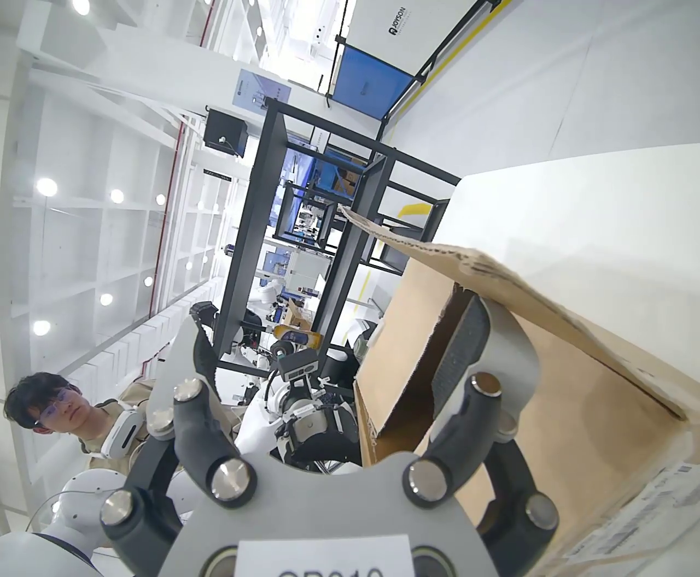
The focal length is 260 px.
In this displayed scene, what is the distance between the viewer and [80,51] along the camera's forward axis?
2.544 metres

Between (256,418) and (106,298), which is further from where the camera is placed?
(106,298)

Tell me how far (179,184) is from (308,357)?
551.2 cm

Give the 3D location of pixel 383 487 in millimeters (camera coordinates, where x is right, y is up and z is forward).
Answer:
(9, -44, 57)

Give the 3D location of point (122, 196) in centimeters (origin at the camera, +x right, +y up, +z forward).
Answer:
(-356.0, 145.9, 409.8)

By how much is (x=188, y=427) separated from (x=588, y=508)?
0.167 metres

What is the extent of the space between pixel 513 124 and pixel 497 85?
1.630ft

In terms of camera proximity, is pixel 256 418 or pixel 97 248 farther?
pixel 97 248

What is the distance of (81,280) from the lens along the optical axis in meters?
3.831

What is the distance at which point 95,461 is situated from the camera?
2.479 feet

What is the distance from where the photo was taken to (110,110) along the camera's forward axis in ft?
11.073

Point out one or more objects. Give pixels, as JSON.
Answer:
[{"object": "white printed label", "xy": [649, 509]}]

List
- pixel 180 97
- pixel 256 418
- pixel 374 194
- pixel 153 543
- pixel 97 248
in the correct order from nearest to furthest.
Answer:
pixel 153 543 → pixel 256 418 → pixel 374 194 → pixel 180 97 → pixel 97 248

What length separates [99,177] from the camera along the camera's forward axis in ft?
12.249

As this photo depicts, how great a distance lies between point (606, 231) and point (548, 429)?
10.26 inches

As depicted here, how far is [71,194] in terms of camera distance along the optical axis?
134.31 inches

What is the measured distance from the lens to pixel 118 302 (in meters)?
4.573

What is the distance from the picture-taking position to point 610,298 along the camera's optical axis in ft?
0.817
